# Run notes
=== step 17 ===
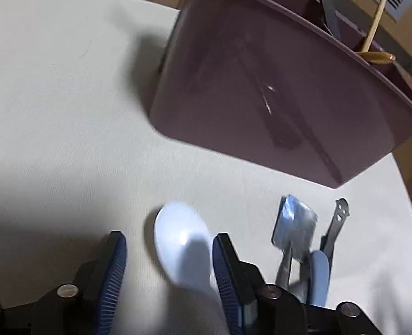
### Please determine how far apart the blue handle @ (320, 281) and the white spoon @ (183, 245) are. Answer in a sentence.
The estimated distance from the white spoon @ (183, 245) to the blue handle @ (320, 281) is 9.1 cm.

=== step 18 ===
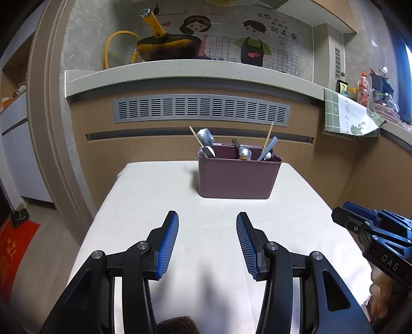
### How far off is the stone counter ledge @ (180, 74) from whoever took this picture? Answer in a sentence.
The photo places the stone counter ledge @ (180, 74) at a depth of 37.7 cm.

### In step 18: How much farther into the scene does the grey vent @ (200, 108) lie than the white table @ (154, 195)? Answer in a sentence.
How much farther the grey vent @ (200, 108) is than the white table @ (154, 195) from the camera: 8.5 cm.

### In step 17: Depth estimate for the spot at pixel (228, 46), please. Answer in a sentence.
The camera sees the spot at pixel (228, 46) at a depth of 11.6 cm.

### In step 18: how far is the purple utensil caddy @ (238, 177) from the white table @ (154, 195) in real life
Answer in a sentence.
The real-world distance between the white table @ (154, 195) and the purple utensil caddy @ (238, 177) is approximately 20.2 cm.

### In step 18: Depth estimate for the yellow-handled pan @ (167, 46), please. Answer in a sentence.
The distance from the camera to the yellow-handled pan @ (167, 46) is 46.2 cm.

